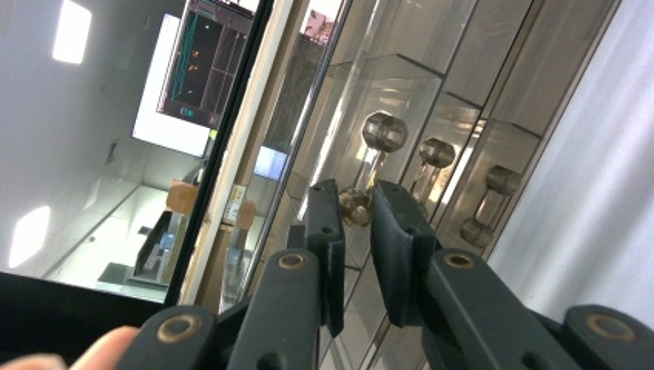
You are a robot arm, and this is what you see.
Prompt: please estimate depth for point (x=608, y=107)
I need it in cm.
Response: 12.9 centimeters

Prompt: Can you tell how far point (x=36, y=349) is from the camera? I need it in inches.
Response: 39.9 inches

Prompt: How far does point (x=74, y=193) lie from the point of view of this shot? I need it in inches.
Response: 117.0 inches

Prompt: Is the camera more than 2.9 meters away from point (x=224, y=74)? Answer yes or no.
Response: No

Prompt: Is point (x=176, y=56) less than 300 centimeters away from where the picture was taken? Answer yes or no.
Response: Yes

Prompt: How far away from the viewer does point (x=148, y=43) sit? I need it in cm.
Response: 287.3 centimeters

